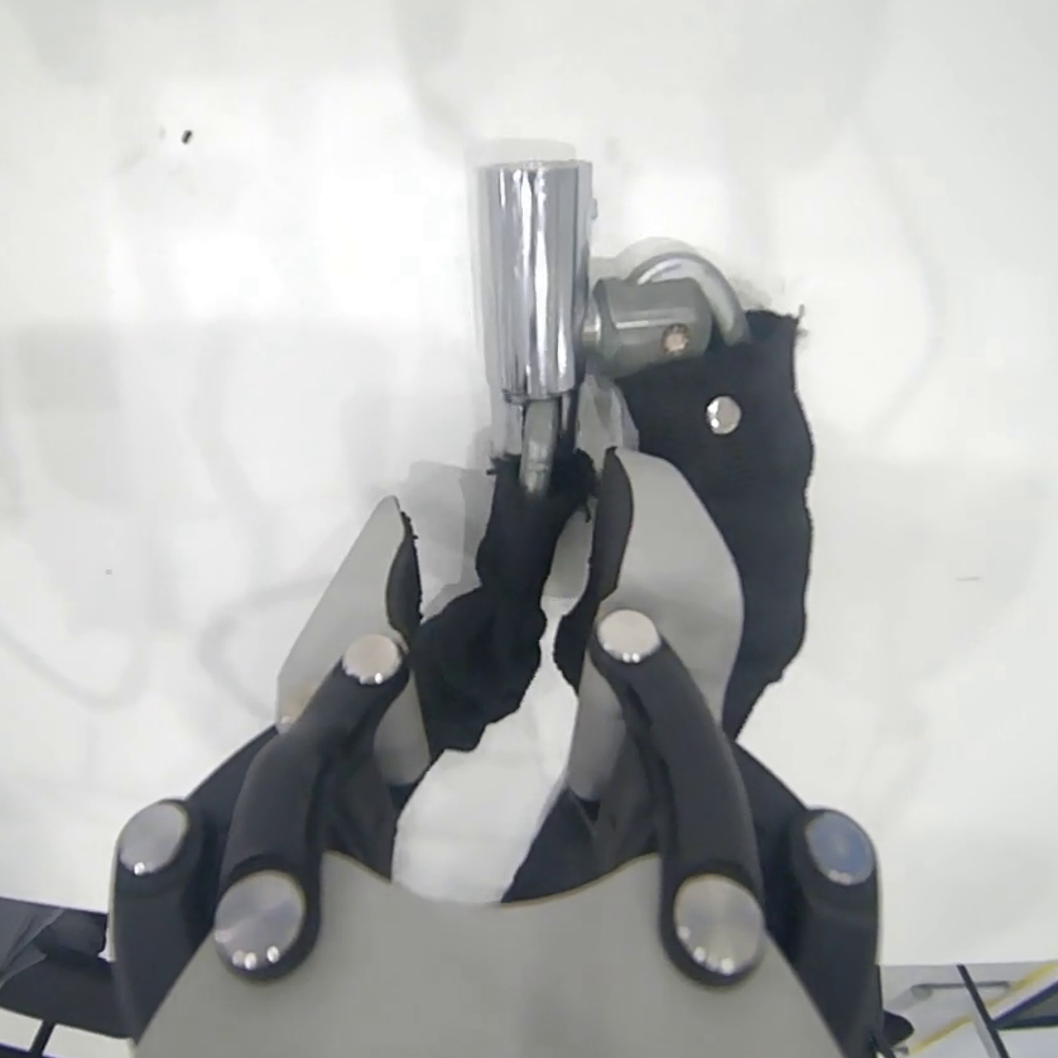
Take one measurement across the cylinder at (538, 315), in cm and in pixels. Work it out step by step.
Actual size ≈ 3.6 cm
Opposite edges: (533, 161), (541, 399)
Size in pixels = sqrt((541 - 533)^2 + (399 - 161)^2) = 238 px
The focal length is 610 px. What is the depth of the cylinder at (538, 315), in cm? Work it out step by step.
Depth = focal length * actual size / size in pixels = 610 * 3.6 / 238 = 9.2 cm
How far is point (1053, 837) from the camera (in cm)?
22.1
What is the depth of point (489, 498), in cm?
13.3
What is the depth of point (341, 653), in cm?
8.9
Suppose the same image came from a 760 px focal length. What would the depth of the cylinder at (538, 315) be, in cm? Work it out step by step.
Depth = focal length * actual size / size in pixels = 760 * 3.6 / 238 = 11.5 cm
